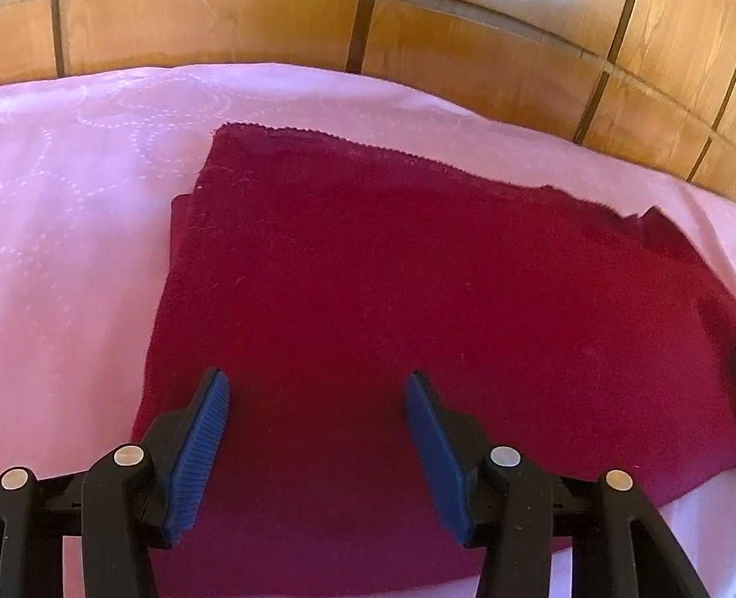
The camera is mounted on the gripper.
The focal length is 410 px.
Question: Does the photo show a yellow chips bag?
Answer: no

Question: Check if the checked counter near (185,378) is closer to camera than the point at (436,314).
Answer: not in the image

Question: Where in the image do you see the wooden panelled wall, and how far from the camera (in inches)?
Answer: (220,24), 14.5 in

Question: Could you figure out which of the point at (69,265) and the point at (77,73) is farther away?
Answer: the point at (77,73)

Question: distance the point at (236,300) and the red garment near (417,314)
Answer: roughly 3.0 in

